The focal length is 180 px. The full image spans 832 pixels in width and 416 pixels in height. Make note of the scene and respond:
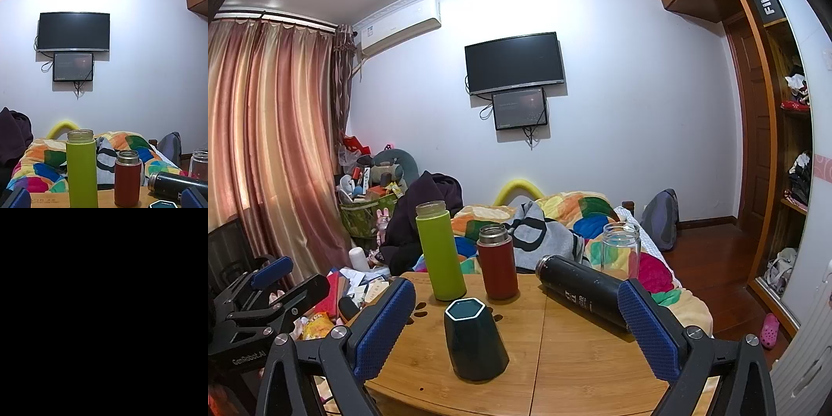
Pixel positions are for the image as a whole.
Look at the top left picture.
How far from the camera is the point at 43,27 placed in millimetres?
1692

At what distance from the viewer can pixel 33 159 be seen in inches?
32.60

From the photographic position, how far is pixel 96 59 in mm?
1885

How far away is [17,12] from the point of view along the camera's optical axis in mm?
1678

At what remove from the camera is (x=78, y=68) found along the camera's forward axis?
1.79 metres

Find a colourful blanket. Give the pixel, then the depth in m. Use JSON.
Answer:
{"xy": [47, 164], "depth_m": 0.824}

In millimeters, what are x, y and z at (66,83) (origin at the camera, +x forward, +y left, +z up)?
(1849, 387, 220)

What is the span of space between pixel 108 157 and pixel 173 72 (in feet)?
5.51

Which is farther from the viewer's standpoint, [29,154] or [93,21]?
[93,21]

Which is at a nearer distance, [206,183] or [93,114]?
[206,183]

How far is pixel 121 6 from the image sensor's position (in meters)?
1.88

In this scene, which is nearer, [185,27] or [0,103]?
[0,103]

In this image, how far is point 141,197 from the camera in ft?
1.34

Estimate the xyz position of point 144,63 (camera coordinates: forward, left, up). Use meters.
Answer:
(1.983, -0.444, 0.468)

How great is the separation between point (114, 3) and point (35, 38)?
37.17 inches

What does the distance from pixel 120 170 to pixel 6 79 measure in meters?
1.77

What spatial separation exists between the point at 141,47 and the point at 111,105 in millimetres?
737

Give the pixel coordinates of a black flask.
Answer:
(187, 184)

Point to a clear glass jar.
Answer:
(202, 164)

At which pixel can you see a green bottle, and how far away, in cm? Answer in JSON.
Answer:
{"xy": [82, 172], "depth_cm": 33.8}

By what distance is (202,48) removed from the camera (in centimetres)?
212.2

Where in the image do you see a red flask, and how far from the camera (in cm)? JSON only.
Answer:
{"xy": [128, 182], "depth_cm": 36.4}
